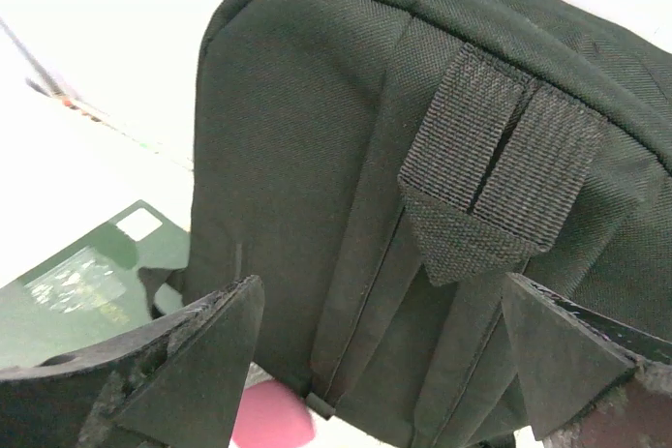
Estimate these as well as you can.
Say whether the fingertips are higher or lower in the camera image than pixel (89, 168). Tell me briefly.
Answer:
The fingertips are lower in the camera image.
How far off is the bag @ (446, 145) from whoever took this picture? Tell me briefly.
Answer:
The bag @ (446, 145) sits about 14.1 centimetres away.
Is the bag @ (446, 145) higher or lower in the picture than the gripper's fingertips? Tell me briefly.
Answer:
In the picture, the bag @ (446, 145) appears higher than the gripper's fingertips.
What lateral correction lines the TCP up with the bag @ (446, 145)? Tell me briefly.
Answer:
Should be 2.2 centimetres right.
